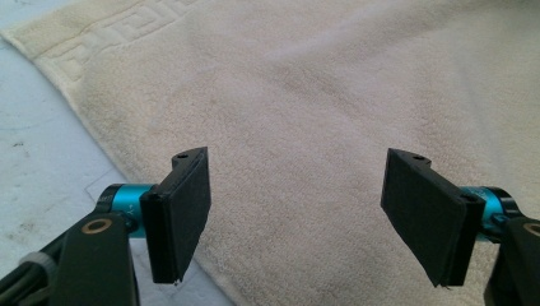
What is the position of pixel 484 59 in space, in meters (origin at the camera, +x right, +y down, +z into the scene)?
(0.151, -0.066, 0.193)

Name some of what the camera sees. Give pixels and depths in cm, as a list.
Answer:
- towel (306,96): 17.1 cm

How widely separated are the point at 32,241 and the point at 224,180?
8.9 cm

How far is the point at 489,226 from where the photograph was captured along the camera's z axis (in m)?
0.069

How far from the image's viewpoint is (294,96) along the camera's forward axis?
0.171 m

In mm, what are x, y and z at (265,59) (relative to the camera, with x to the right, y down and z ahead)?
(-3, -65, 190)

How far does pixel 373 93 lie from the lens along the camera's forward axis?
6.80 inches

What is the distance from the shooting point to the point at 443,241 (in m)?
0.070

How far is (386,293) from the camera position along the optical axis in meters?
0.111

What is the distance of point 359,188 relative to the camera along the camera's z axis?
0.449 ft

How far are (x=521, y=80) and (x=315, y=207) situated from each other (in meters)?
0.169

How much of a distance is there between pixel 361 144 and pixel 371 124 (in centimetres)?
1.7

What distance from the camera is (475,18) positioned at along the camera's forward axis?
0.221 meters

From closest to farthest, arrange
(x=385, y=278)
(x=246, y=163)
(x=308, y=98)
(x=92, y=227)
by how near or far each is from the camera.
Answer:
(x=92, y=227) < (x=385, y=278) < (x=246, y=163) < (x=308, y=98)

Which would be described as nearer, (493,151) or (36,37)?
(493,151)

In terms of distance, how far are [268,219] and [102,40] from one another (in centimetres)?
18.5

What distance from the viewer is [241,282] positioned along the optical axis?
0.372 ft

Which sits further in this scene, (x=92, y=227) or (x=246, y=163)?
(x=246, y=163)
